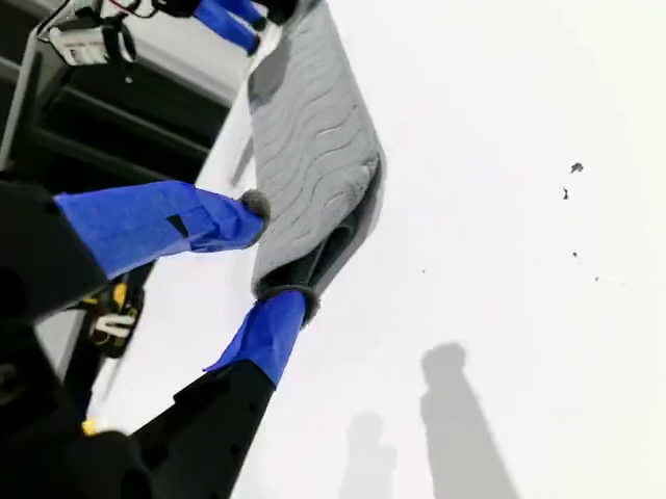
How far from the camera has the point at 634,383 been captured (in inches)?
4.51

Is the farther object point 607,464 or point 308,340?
point 308,340

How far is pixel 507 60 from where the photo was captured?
0.200 meters

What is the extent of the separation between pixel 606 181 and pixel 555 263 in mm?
28

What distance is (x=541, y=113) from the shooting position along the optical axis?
172 millimetres

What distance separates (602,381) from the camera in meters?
0.121

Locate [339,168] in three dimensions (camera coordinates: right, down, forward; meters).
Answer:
(0.002, -0.048, 0.284)

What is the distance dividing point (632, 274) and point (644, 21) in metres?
0.086

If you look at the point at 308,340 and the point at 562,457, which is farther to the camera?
the point at 308,340

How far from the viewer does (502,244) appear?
165 millimetres

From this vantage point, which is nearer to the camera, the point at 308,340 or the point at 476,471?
the point at 476,471

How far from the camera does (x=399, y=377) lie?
18.4 centimetres

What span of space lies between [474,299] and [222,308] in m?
0.290

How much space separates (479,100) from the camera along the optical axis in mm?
206

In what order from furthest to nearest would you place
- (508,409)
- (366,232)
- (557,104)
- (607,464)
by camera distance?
1. (366,232)
2. (557,104)
3. (508,409)
4. (607,464)

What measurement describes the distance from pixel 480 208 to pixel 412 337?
57mm

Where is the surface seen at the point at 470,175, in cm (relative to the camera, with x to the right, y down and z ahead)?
(5.5, -3.0, 19.3)

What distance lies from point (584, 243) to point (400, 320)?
8.0 centimetres

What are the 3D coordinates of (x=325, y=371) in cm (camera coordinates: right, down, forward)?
(-0.6, 6.0, 22.9)

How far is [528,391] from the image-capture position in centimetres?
13.7

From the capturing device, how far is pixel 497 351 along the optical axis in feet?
0.494

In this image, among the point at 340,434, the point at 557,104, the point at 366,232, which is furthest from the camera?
the point at 366,232

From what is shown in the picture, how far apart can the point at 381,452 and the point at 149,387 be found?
43.4cm
